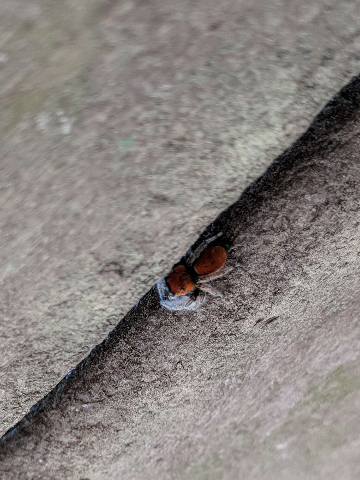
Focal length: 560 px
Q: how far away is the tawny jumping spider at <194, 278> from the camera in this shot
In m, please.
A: 0.080 m
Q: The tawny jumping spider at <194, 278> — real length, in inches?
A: 0.5 in
